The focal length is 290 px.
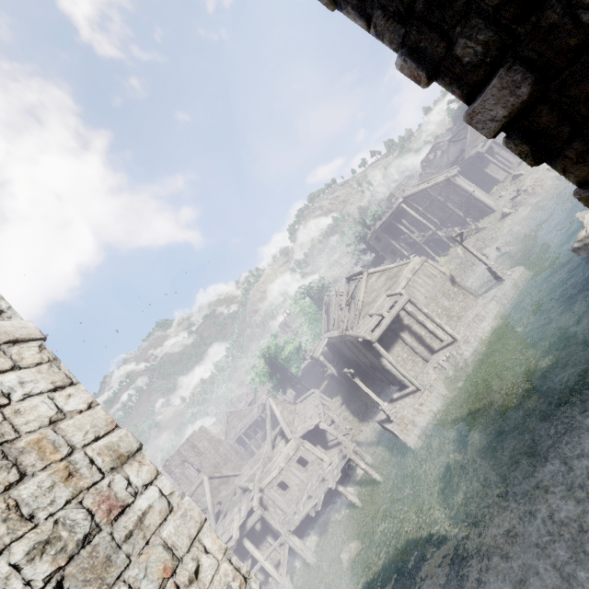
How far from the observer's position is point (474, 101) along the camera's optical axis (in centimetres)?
268

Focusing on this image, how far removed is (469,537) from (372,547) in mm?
6674

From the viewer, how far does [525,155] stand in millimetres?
2725

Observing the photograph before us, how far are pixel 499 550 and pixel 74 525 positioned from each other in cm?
1417

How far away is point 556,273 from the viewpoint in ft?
63.7

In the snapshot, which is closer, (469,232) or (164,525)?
(164,525)

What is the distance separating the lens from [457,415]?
17.9 meters

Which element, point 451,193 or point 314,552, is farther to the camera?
point 451,193

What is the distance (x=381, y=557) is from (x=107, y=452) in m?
18.4

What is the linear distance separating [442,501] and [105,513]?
17.0 m

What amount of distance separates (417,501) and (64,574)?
60.8 ft

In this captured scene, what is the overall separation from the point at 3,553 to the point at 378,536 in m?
19.8

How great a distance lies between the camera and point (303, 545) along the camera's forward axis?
20141 millimetres

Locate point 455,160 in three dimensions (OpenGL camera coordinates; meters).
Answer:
(27.01, 22.52, -49.53)

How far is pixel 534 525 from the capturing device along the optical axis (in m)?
10.1

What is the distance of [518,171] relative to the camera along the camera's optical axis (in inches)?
1407

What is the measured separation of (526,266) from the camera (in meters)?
23.0

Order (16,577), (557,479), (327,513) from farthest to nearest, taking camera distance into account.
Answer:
(327,513), (557,479), (16,577)

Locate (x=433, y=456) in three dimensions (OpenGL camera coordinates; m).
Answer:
(8.11, -9.45, -17.23)

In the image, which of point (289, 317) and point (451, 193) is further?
point (289, 317)

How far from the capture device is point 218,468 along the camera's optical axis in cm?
3694

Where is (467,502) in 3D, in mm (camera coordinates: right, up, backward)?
(7667, -9213, -13016)

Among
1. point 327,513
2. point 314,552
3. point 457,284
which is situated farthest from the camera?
point 457,284
